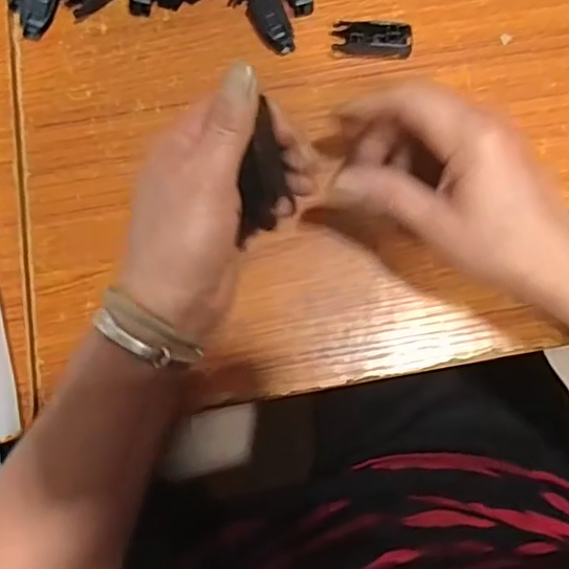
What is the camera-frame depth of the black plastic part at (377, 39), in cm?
39.2
